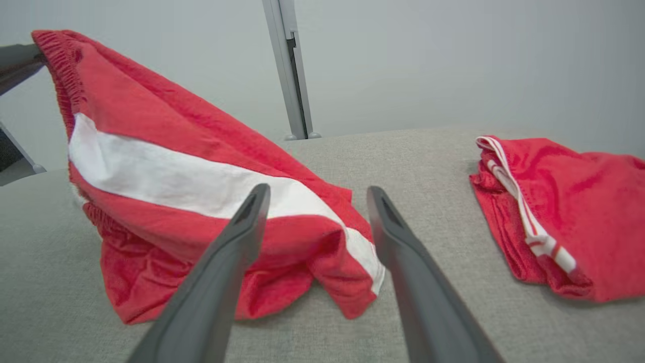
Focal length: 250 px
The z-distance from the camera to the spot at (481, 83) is 58 cm.
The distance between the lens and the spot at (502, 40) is 52 cm.
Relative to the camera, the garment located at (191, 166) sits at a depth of 16 cm.
